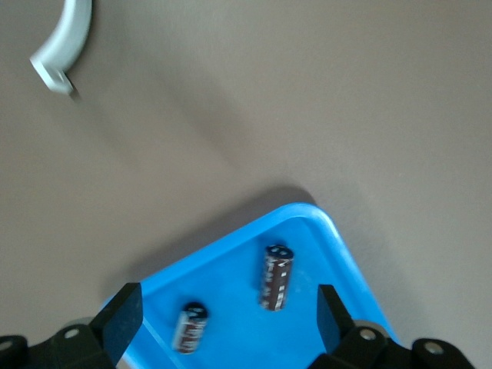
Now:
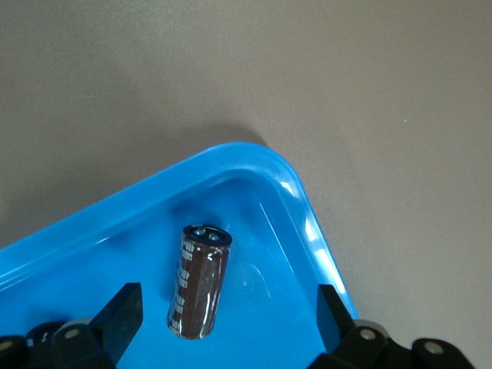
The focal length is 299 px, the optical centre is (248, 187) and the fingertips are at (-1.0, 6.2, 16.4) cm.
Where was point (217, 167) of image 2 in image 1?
[284, 217]
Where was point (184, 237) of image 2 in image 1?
[266, 254]
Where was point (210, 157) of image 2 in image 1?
[280, 211]
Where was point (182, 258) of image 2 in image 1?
[266, 265]
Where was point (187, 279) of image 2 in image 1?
[270, 277]
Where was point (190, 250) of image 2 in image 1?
[271, 261]
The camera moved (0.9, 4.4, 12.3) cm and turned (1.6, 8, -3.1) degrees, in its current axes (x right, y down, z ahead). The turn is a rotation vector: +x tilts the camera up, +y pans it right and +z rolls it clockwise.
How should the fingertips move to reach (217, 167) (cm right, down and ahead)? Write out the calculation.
Same point in image 1: (284, 217)
Lens distortion: small
With the camera's turn undone = (284, 217) rotated by (-1.6, -8, 3.1) degrees = (240, 226)
Disparity in y = 226 - 167 = 59 px
Pixels from centre = 226 - 187 = 39 px
Depth = (focal length * move down - pixels from centre * move ahead) / disparity = (299 * 4.4 - 39 * 12.3) / 59 = (1315.6 - 479.7) / 59 = 835.9 / 59 = 14.2 cm
Right of the camera = (x - centre x) * depth / focal length = (217 - 248) * 14.2 / 299 = -1.5 cm
Down from the camera = (y - centre y) * depth / focal length = (167 - 187) * 14.2 / 299 = -0.9 cm
From the fingertips = (right, down, depth) - fingertips = (-1.5, -0.9, 14.2) - (-1.0, 6.2, 16.4) = (-0.5, -7.1, -2.2) cm
Between the fingers? no
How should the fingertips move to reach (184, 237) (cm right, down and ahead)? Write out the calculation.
Same point in image 1: (266, 254)
Lens distortion: small
With the camera's turn undone = (266, 254) rotated by (-1.6, -8, 3.1) degrees = (220, 263)
Disparity in x = 220 - 184 = 36 px
Pixels from centre = 220 - 248 = -28 px
Depth = (focal length * move right - pixels from centre * move ahead) / disparity = (299 * 0.9 - (-28) * 12.3) / 36 = (269.1 - (-344.4)) / 36 = 613.5 / 36 = 17.0 cm
Right of the camera = (x - centre x) * depth / focal length = (184 - 248) * 17.0 / 299 = -3.6 cm
Down from the camera = (y - centre y) * depth / focal length = (237 - 187) * 17.0 / 299 = 2.8 cm
From the fingertips = (right, down, depth) - fingertips = (-3.6, 2.8, 17.0) - (-1.0, 6.2, 16.4) = (-2.6, -3.4, 0.6) cm
Between the fingers? no
